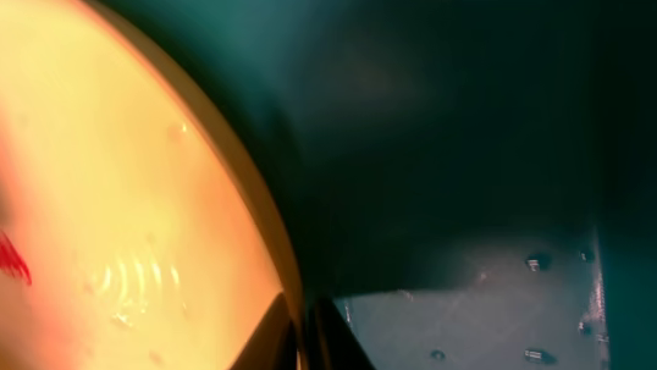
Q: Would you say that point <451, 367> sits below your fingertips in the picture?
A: yes
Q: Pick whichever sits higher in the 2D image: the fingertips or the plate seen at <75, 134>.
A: the plate seen at <75, 134>
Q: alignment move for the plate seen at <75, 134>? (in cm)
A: left 6.5 cm / up 3.3 cm
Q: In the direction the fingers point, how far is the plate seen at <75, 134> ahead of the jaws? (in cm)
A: 3.4 cm
